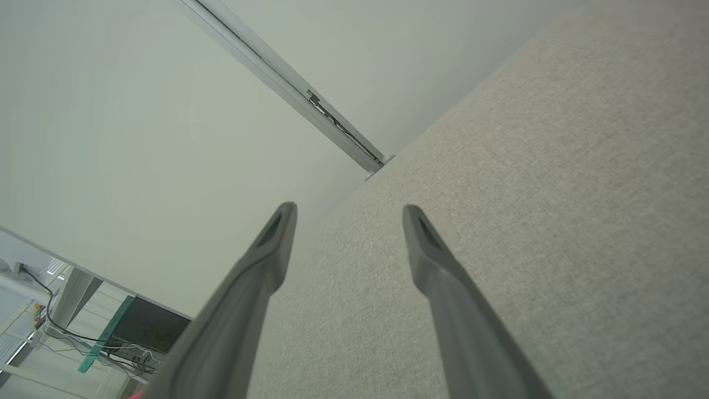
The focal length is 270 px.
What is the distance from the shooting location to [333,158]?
28.62 inches

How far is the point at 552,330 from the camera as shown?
14.3cm

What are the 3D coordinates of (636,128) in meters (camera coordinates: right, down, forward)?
(0.188, -0.045, 0.171)

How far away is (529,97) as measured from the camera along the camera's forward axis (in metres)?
0.269

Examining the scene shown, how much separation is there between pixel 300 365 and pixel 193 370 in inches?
10.14

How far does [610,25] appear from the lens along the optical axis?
0.248m

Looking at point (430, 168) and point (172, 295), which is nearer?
point (430, 168)

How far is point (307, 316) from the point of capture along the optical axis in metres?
0.314

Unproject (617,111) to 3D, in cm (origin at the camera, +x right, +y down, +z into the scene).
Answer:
(19.2, -6.2, 18.9)

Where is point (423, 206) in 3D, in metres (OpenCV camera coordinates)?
(0.073, 0.010, 0.281)

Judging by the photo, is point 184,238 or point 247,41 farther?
point 184,238

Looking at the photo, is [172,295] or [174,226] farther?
[172,295]

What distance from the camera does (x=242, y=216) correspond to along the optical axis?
32.36 inches

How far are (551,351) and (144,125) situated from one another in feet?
2.849

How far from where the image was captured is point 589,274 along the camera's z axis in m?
0.145

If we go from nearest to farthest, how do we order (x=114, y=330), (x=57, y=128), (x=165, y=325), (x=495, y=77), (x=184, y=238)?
(x=495, y=77) < (x=57, y=128) < (x=184, y=238) < (x=114, y=330) < (x=165, y=325)

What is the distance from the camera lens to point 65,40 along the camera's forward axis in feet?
1.842

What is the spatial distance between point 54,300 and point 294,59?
4.847 ft

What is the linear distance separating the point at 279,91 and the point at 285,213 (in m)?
0.611

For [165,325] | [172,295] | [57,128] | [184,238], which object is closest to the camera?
[57,128]

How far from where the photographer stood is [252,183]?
0.763 metres

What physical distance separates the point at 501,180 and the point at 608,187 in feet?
0.240

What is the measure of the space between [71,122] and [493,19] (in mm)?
1036
